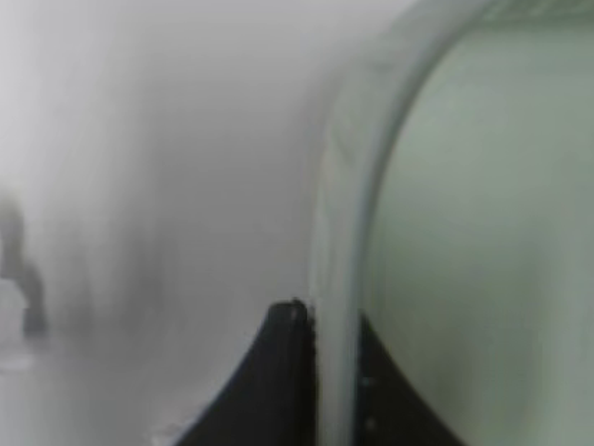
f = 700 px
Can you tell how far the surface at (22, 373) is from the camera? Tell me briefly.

21.5 centimetres.

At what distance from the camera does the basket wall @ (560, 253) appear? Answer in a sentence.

Its depth is about 19.4 centimetres.

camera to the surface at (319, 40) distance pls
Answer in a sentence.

The depth is 20.9 centimetres.

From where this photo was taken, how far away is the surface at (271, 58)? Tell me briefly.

Approximately 20.8 centimetres.

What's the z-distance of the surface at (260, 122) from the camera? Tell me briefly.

21.2 centimetres.

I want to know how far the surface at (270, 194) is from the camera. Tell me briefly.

Maybe 22.0 centimetres.

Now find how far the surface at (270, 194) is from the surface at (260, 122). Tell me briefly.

approx 2.3 centimetres

